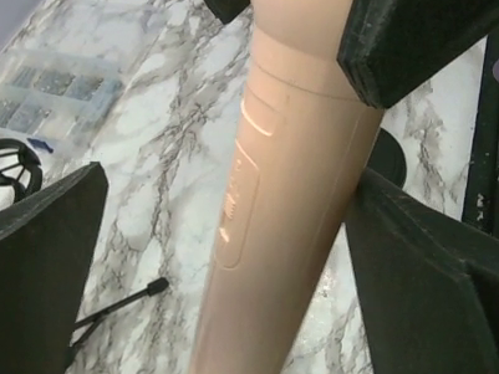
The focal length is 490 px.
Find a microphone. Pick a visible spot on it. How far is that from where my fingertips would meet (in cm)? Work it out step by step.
Where the fingertips would meet: at (226, 180), depth ~ 14.9 cm
Microphone: at (306, 137), depth ~ 10.7 cm
Ahead = object depth - fingertip depth = 10.7 - 14.9 = -4.2 cm
Right of the fingertips ~ 1.9 cm
Down from the fingertips ~ -1.5 cm
Straight-line distance = sqrt(ahead**2 + right**2 + down**2) = sqrt((-4.2)**2 + 1.9**2 + (-1.5)**2) = 4.8 cm
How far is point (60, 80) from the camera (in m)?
0.707
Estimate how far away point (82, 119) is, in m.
0.647
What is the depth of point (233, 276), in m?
0.136
